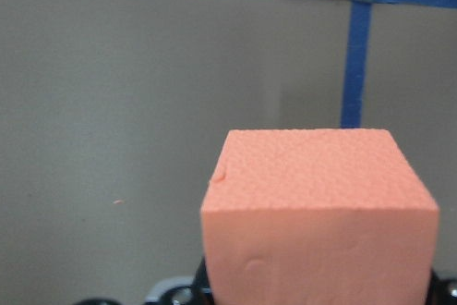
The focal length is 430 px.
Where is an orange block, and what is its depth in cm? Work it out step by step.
Position in the image: (318, 213)
Edges: (201, 221), (438, 221)
Span in the image = 438 - 201 = 237 px
Actual span ≈ 6.1 cm
Depth = focal length × actual span / span in the image = 430 × 6.1 / 237 = 11.1 cm
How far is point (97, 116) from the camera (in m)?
0.21
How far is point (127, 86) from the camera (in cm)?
20.7
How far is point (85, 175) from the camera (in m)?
0.21
